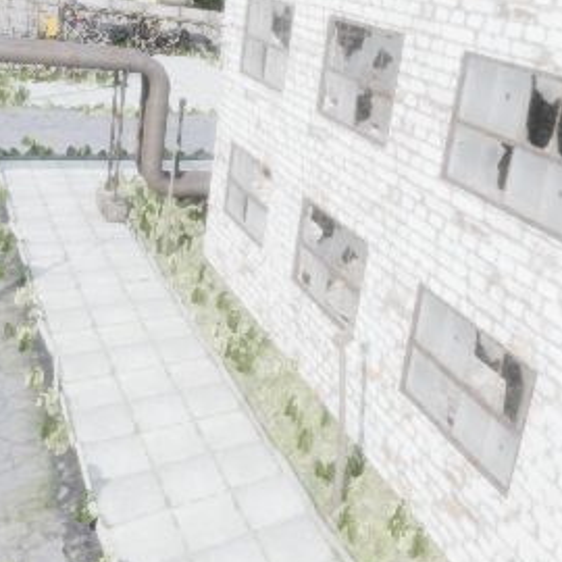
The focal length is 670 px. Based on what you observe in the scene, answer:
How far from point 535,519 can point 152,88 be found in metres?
16.8

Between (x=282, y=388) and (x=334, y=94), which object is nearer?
(x=282, y=388)

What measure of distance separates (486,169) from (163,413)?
29.5ft

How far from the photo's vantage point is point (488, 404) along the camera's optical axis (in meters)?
10.2

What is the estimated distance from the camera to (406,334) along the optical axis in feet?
38.8

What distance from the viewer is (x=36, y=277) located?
18.8m

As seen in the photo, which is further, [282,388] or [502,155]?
[502,155]

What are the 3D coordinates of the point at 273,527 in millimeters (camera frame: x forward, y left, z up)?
(11867, -34, -3833)

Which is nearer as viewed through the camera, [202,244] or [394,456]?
[394,456]

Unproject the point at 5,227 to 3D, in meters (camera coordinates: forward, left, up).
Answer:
(20.90, 7.57, 1.74)

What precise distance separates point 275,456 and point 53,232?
37.9 feet

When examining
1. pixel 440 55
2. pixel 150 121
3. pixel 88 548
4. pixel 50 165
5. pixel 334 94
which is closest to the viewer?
pixel 440 55

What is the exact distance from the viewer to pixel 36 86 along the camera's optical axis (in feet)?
129

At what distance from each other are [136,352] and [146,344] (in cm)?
39

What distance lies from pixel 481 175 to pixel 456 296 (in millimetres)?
5814

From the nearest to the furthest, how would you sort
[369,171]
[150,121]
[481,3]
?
[481,3] → [369,171] → [150,121]

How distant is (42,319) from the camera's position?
16889mm

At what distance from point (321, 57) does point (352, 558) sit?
926 cm

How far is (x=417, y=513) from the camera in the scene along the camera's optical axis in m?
12.1

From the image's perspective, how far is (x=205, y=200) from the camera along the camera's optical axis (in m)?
23.9

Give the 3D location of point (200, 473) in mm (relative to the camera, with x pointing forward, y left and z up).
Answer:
(12879, 1219, -3189)

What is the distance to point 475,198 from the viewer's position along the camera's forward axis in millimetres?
9766

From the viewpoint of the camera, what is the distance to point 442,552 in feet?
37.8
